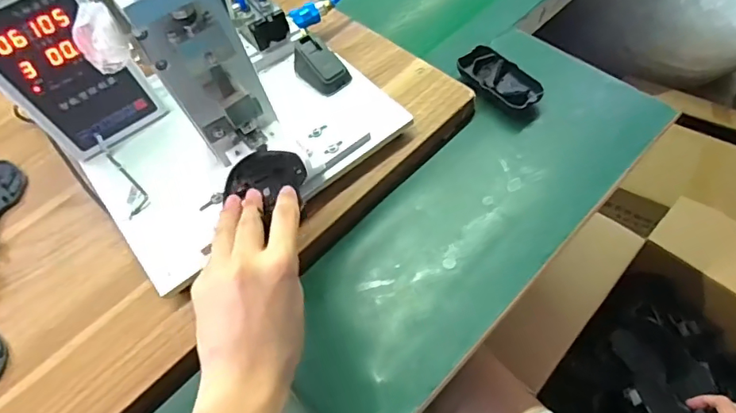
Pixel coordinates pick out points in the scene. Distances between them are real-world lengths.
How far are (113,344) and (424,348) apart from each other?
28.4 cm

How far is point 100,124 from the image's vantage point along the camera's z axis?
563 mm

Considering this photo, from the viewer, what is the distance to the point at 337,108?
555 millimetres

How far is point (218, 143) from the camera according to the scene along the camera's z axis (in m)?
0.508

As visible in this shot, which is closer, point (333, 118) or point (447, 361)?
point (447, 361)

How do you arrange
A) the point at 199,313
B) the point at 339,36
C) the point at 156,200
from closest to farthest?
1. the point at 199,313
2. the point at 156,200
3. the point at 339,36

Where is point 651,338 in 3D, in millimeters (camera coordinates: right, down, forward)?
(504, 236, 834)

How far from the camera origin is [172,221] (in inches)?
20.65

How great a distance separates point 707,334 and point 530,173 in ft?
1.859

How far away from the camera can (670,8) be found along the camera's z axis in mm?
1078

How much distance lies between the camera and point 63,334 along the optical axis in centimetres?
50.3

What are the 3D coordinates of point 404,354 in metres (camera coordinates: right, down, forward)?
(0.036, 0.138, 0.461)

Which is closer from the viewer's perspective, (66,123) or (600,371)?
(66,123)

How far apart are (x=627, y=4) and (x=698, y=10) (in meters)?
0.205

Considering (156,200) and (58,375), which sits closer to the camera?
(58,375)

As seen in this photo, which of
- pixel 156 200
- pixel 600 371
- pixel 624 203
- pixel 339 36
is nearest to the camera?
pixel 156 200

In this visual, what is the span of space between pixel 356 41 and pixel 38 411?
51.3 cm

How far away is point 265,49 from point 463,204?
0.298m

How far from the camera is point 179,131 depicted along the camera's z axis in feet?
1.906

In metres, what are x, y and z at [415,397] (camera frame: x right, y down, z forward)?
(0.044, 0.171, 0.444)

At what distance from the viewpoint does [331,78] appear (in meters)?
0.569

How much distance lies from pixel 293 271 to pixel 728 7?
3.575 feet

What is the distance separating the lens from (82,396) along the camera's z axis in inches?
18.46
